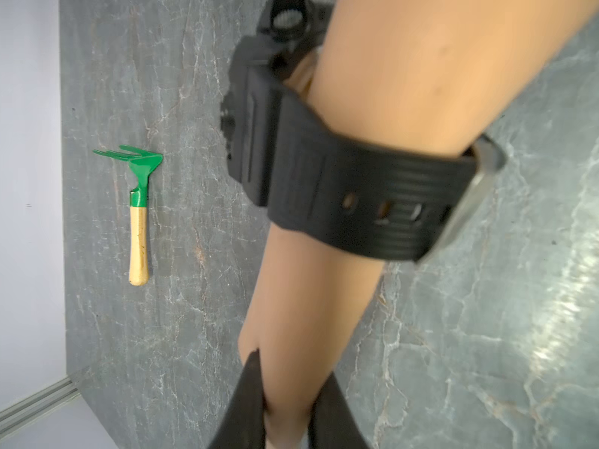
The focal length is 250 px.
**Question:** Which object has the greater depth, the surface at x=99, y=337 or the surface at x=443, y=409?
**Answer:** The surface at x=99, y=337.

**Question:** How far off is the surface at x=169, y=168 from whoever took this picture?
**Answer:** 275 mm.

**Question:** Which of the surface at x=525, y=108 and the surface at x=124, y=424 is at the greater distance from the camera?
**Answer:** The surface at x=124, y=424.

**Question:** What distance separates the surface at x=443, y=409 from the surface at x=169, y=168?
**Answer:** 315 mm.

